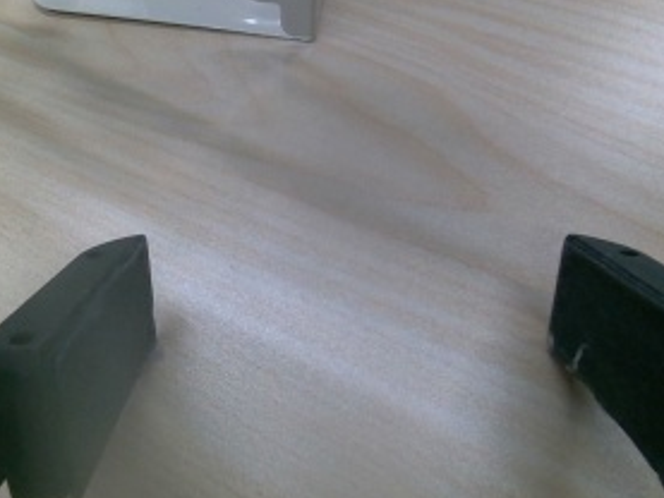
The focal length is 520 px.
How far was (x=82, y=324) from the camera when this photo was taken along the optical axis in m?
0.06

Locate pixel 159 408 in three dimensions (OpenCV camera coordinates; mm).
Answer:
(-32, 30, 96)

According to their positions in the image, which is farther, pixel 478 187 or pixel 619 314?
pixel 478 187

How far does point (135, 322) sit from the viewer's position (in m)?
0.08

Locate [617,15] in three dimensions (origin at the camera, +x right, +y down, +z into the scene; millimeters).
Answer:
(82, -67, 151)

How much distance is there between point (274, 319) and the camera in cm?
10.5

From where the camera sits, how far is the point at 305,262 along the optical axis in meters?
0.11

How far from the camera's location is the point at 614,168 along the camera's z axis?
0.13 meters

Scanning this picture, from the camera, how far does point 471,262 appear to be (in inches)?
4.44

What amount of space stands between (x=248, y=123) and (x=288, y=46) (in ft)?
0.10

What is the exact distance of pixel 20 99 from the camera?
0.423 feet

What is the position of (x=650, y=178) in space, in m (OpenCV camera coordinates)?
(0.075, -0.017, 0.125)

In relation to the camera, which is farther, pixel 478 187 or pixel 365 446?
pixel 478 187

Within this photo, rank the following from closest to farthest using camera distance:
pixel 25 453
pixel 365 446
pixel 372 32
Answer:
pixel 25 453 < pixel 365 446 < pixel 372 32

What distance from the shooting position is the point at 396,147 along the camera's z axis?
0.13m

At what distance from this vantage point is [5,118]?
126 mm

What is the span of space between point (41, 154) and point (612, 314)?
12.3 centimetres

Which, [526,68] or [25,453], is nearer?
[25,453]

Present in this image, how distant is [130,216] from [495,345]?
0.08m

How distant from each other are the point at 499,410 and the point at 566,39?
0.347 ft

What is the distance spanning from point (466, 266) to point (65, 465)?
0.08 m

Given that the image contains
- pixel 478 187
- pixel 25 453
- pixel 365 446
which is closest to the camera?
pixel 25 453

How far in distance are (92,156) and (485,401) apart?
10.2cm
